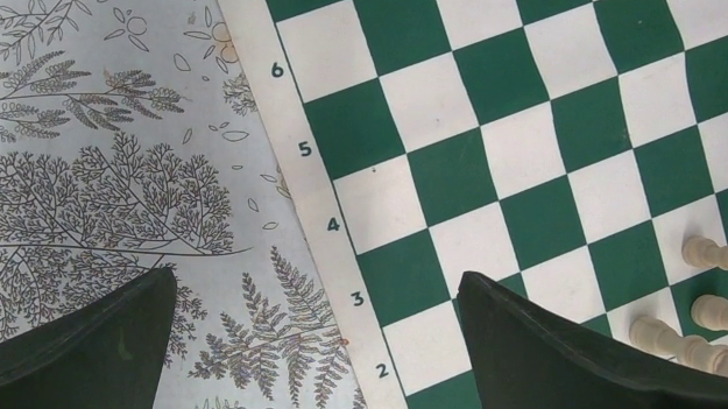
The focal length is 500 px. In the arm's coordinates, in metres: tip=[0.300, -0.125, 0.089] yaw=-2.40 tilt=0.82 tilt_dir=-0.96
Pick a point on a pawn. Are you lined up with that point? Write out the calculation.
Pawn: at (702, 253)
Where the gripper would land if it went straight down: (297, 248)
Error right in the image: about 0.201 m
Error up in the image: about -0.004 m
Image right, in the arm's axes = (cos(yaw), sin(yaw)) = (cos(-2.40), sin(-2.40)) = (-0.737, -0.675)
Image up, in the arm's axes = (-sin(yaw), cos(yaw)) = (0.675, -0.737)
Move = error right * image right + error up * image up = 0.201 * (-0.737, -0.675) + (-0.004) * (0.675, -0.737) = (-0.151, -0.133) m
Goal = tip + move = (0.300, -0.125) + (-0.151, -0.133) = (0.149, -0.258) m
Length of the move = sqrt((-0.151)^2 + (-0.133)^2) = 0.201 m
Lined up (within 0.02 m)? 0.201 >= 0.02, so no
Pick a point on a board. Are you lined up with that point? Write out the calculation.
Board: at (535, 93)
Where the gripper would land if it went straight down: (297, 248)
Error right in the image: about 0.114 m
Error up in the image: about 0.073 m
Image right, in the arm's axes = (cos(yaw), sin(yaw)) = (cos(-2.40), sin(-2.40)) = (-0.737, -0.675)
Image up, in the arm's axes = (-sin(yaw), cos(yaw)) = (0.675, -0.737)
Move = error right * image right + error up * image up = 0.114 * (-0.737, -0.675) + 0.073 * (0.675, -0.737) = (-0.035, -0.131) m
Goal = tip + move = (0.300, -0.125) + (-0.035, -0.131) = (0.265, -0.256) m
Length of the move = sqrt((-0.035)^2 + (-0.131)^2) = 0.136 m
Lined up (within 0.02 m)? 0.136 >= 0.02, so no
